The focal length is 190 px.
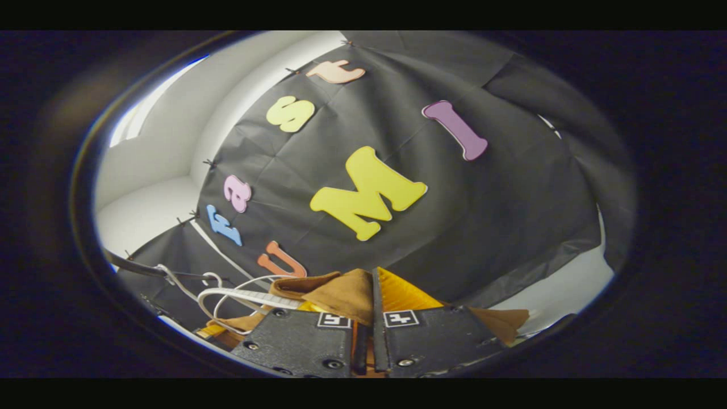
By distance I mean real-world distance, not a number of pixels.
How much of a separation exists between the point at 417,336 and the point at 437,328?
0.036ft

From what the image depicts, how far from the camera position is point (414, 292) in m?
0.108

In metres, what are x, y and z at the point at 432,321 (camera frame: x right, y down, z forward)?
(0.035, 0.052, 0.070)

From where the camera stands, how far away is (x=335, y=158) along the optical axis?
26.33 inches

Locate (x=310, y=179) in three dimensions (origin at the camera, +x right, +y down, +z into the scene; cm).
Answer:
(-19.7, -20.5, 74.8)

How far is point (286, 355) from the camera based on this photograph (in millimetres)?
49

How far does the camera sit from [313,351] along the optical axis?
5.3cm

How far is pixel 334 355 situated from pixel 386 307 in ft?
0.160

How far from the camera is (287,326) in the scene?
0.223ft

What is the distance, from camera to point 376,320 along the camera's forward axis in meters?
0.082

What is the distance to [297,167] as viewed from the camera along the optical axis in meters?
0.741

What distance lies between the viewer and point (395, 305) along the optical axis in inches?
3.76

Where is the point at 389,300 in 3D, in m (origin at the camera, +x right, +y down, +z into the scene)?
(0.019, 0.053, 0.101)

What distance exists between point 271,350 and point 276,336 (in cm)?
1.0

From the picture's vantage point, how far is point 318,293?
102mm

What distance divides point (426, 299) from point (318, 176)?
71.4cm
